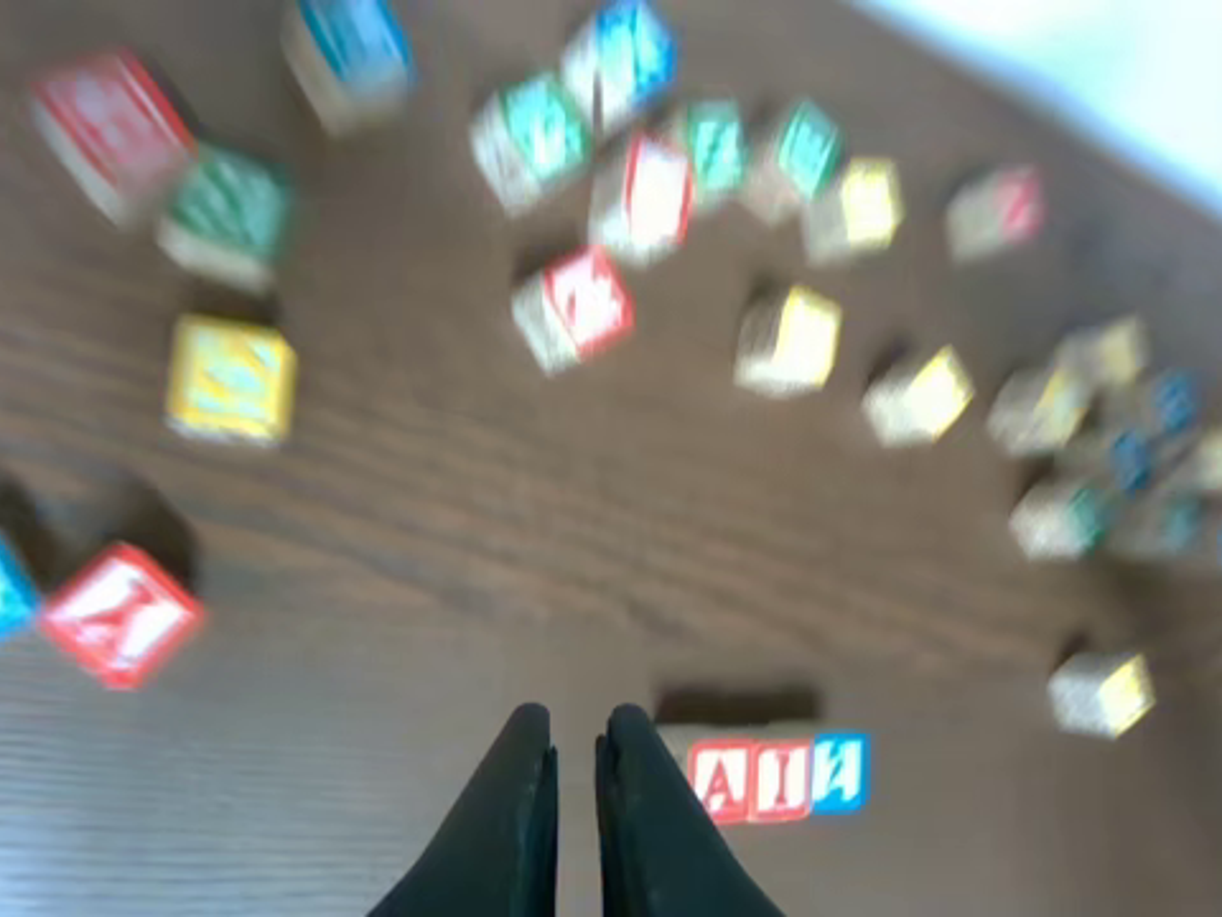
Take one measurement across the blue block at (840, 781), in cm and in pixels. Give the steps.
True span ≈ 3.2 cm
Edges: (840, 734), (840, 813)
Span in the image = 813 - 734 = 79 px
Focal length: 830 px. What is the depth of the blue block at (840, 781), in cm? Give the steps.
Distance = focal length · true span / span in the image = 830 · 3.2 / 79 = 33.6 cm
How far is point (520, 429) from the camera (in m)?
0.325
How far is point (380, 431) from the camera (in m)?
0.299
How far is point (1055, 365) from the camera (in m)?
0.490
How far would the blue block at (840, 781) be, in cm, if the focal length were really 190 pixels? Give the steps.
Distance = focal length · true span / span in the image = 190 · 3.2 / 79 = 7.7 cm
